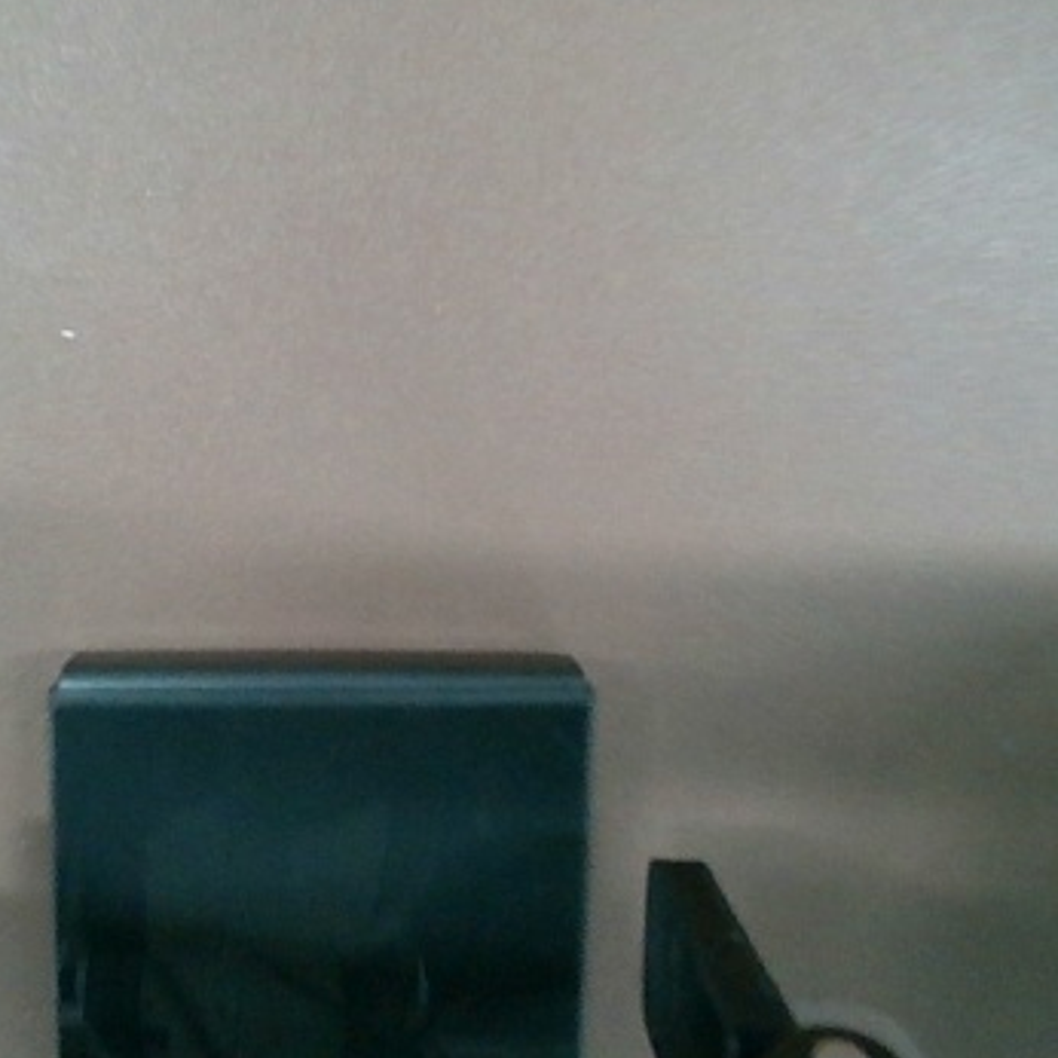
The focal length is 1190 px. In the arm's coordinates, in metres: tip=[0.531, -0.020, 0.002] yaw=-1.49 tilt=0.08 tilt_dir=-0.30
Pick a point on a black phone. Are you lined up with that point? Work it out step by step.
Black phone: at (319, 900)
Going straight down, the gripper lands at: (308, 888)
Gap right in the picture ~ 0.002 m
Gap up in the picture ~ 0.000 m
Picture right, in the arm's axes = (cos(yaw), sin(yaw)) = (cos(-1.49), sin(-1.49)) = (0.081, -0.997)
Picture up, in the arm's axes = (-sin(yaw), cos(yaw)) = (0.997, 0.081)
Move = gap right * picture right + gap up * picture up = 0.002 * (0.081, -0.997) + 0.000 * (0.997, 0.081) = (0.000, -0.002) m
New position = tip + move = (0.531, -0.020) + (0.000, -0.002) = (0.531, -0.022) m
Distance to move = sqrt(0.000**2 + (-0.002)**2) = 0.002 m
Lined up (within 0.02 m)? 0.002 < 0.02, so yes
